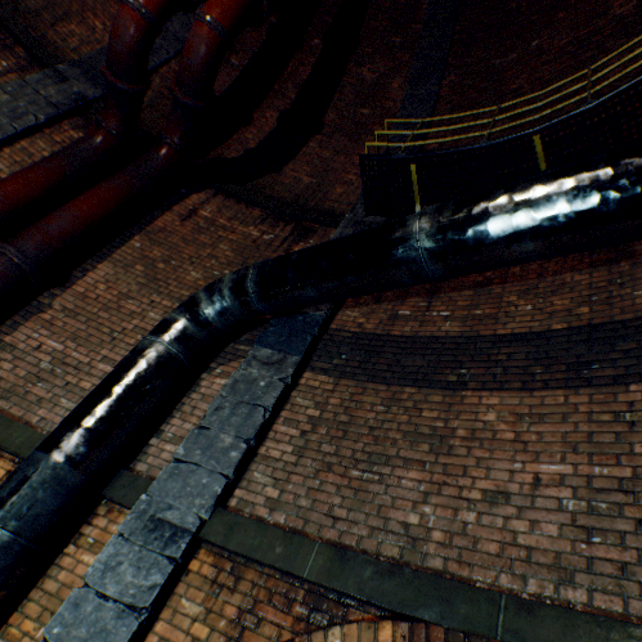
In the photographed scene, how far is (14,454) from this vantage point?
13.9 feet

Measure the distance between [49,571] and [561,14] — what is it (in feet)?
36.2

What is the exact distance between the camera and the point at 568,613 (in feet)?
6.86

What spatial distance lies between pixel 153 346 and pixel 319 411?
1866 millimetres

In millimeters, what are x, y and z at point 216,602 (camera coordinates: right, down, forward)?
(-801, 2192, 3143)

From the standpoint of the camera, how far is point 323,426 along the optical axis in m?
4.13

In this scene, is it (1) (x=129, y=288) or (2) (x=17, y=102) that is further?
(2) (x=17, y=102)

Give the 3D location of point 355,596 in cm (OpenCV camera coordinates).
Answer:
(24, 191, 273)

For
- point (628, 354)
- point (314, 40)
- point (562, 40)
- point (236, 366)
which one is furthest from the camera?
point (314, 40)

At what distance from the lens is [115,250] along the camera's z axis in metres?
6.26

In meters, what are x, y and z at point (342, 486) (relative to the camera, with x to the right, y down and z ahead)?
(0.20, 1.47, 3.55)

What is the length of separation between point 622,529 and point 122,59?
7.39 m

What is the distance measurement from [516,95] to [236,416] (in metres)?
7.58

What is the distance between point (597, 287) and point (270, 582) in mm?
4024

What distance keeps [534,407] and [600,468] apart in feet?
2.41

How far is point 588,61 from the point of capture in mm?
6904

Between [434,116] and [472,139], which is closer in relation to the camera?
[472,139]

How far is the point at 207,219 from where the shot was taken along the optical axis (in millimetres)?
7060

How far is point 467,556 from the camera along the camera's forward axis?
2.69 meters

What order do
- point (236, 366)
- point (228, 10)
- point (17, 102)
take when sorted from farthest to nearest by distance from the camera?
point (17, 102) → point (228, 10) → point (236, 366)

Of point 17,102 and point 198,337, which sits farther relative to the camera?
point 17,102

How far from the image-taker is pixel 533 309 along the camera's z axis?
421 centimetres

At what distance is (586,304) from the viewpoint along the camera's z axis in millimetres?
3856
